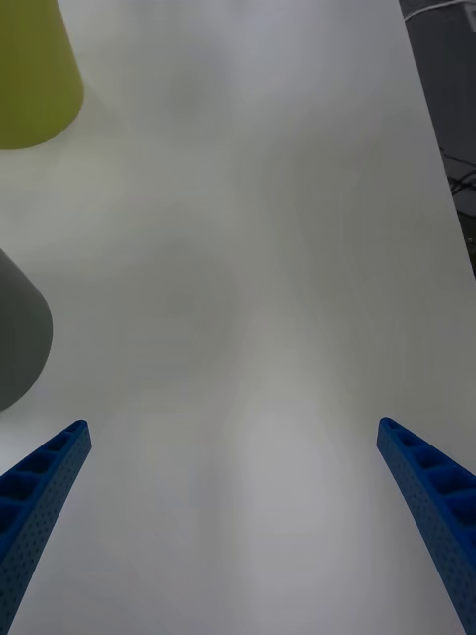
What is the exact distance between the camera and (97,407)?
14.16 inches

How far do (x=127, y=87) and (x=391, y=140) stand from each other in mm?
343

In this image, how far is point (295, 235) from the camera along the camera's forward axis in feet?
1.394

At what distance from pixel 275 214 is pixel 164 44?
313mm

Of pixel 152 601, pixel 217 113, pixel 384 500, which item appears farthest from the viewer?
pixel 217 113

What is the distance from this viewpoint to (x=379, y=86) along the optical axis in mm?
506

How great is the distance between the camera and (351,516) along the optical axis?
0.328m

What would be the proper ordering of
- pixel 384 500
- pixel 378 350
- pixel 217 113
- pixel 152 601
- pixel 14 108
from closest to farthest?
pixel 152 601 → pixel 384 500 → pixel 378 350 → pixel 14 108 → pixel 217 113

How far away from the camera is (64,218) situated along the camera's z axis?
1.419 ft

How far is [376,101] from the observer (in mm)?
496

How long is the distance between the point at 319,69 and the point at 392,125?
127 mm

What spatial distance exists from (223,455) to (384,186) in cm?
34.7

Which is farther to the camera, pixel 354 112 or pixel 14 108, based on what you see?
pixel 354 112

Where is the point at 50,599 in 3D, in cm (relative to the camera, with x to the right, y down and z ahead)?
(-14.8, 22.3, 30.7)

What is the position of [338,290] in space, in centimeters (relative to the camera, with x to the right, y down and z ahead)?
(10.5, -3.0, 40.2)

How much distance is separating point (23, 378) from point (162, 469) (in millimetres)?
150

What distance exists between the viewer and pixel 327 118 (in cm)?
48.5

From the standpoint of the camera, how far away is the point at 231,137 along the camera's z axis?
47.3 centimetres

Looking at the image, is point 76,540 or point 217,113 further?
point 217,113

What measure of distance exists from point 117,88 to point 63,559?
0.530 m

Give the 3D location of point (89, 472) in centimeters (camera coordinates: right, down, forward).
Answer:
(-12.9, 13.4, 33.9)

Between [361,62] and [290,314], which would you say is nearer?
[290,314]

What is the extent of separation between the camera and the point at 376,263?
0.414 meters
